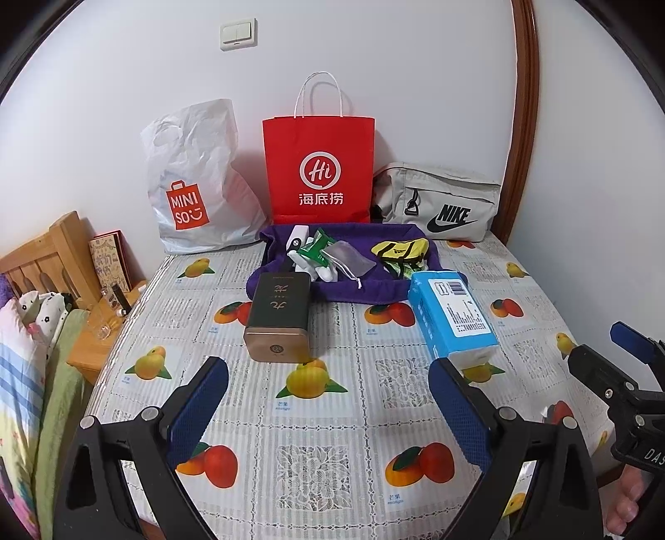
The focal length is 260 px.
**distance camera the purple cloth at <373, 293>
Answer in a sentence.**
From where the picture was taken, the purple cloth at <373, 293> is about 0.406 m away.

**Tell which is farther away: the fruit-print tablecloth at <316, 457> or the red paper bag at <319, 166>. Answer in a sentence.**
Given the fruit-print tablecloth at <316, 457> and the red paper bag at <319, 166>, the farther one from the lens is the red paper bag.

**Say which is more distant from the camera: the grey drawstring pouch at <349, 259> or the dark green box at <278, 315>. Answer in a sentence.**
Of the pair the grey drawstring pouch at <349, 259> and the dark green box at <278, 315>, the one farther out is the grey drawstring pouch.

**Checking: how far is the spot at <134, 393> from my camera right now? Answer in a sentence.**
In this image, the depth of the spot at <134, 393> is roughly 0.266 m.

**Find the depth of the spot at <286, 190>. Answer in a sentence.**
From where the picture was taken, the spot at <286, 190> is about 0.524 m away.

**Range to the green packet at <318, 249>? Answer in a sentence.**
The distance between the lens and the green packet at <318, 249> is 0.438 m.

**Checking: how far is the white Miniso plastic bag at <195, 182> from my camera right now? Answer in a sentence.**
Seen from the camera, the white Miniso plastic bag at <195, 182> lies at a depth of 0.402 m.

